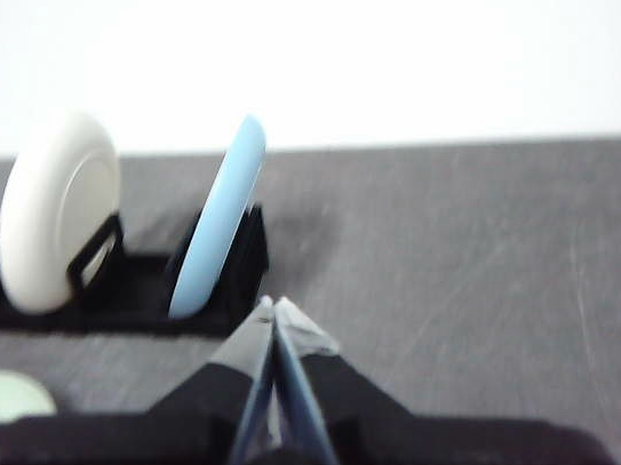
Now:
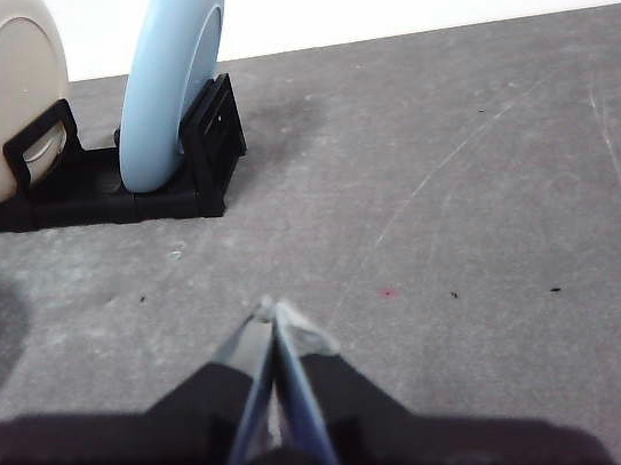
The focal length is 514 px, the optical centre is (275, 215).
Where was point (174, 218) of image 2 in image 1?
[207, 335]
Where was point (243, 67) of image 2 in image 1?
[266, 163]
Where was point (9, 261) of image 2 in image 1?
[62, 369]
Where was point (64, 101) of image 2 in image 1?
[116, 216]
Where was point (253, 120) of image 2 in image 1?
[276, 230]
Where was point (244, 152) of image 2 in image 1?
[267, 269]
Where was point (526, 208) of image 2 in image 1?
[508, 368]
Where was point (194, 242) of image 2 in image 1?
hidden
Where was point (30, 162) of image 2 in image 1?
[85, 271]
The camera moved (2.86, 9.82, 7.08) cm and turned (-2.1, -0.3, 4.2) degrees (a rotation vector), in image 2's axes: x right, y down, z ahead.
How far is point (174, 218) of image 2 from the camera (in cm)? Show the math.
Same point in image 1: (207, 335)
Lens distortion: small
Corrected for the turn = (207, 335) rotated by (2.1, 0.3, -4.2) degrees = (218, 320)
Disparity in y = 320 - 218 = 102 px
Pixels from centre = 320 - 215 = 105 px
Depth = (focal length * move down - pixels from centre * move ahead) / disparity = (514 * 9.82 - 105 * 7.08) / 102 = (5047.48 - 743.4) / 102 = 4304.08 / 102 = 42.2 cm
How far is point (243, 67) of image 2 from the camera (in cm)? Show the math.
Same point in image 1: (266, 163)
Lens distortion: small
Corrected for the turn = (266, 163) rotated by (2.1, 0.3, -4.2) degrees = (264, 145)
Disparity in y = 145 - 67 = 78 px
Pixels from centre = 145 - 215 = -70 px
Depth = (focal length * move down - pixels from centre * move ahead) / disparity = (514 * 9.82 - (-70) * 7.08) / 78 = (5047.48 - (-495.6)) / 78 = 5543.08 / 78 = 71.1 cm
